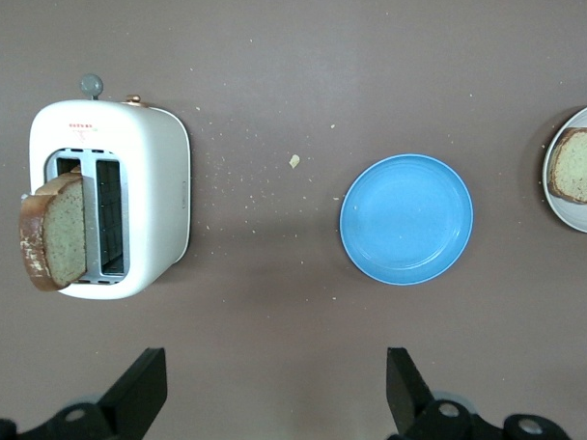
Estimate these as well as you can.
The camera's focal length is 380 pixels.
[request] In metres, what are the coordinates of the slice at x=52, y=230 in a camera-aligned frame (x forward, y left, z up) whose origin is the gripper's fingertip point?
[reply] (0.185, 0.224, 0.048)
